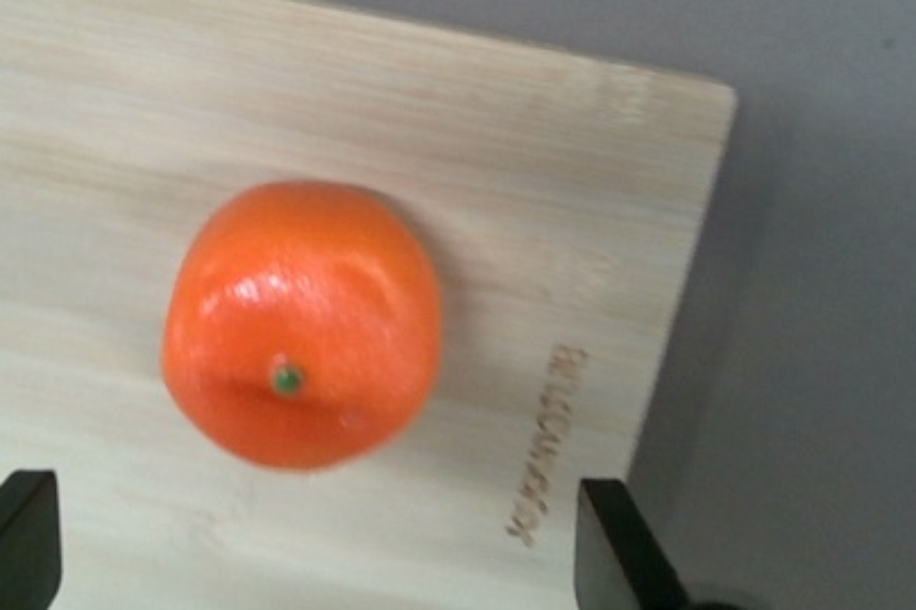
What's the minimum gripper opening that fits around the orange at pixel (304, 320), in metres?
0.069 m, roughly.

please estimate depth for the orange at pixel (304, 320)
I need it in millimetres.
Somewhere near 213 mm.

